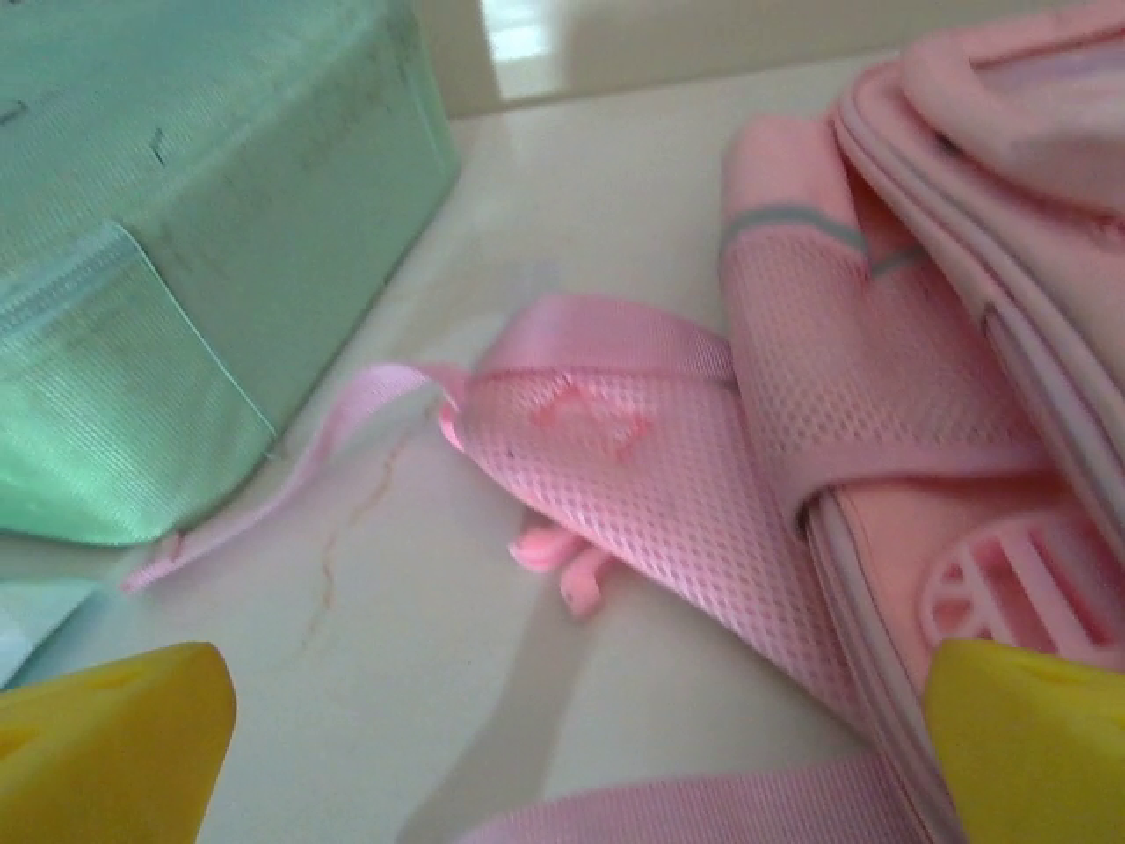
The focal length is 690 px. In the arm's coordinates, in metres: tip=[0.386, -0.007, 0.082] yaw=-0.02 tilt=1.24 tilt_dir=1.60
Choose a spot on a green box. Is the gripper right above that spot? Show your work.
Green box: pixel (195, 211)
Spot straight below the gripper: (625, 814)
Offset right in the image ≈ -0.113 m
Offset up in the image ≈ 0.145 m
Image right, in the arm's axes = (cos(yaw), sin(yaw)) = (cos(-0.02), sin(-0.02)) = (1.000, -0.020)
Image up, in the arm's axes = (-sin(yaw), cos(yaw)) = (0.020, 1.000)
Move = offset right × image right + offset up × image up = -0.113 × (1.000, -0.020) + 0.145 × (0.020, 1.000) = (-0.110, 0.147) m
Target = tip + move = (0.386, -0.007) + (-0.110, 0.147) = (0.276, 0.140) m
Length of the move = √((-0.110)² + 0.147²) = 0.184 m
Lined up (within 0.02 m)? 0.184 ≥ 0.02, so no
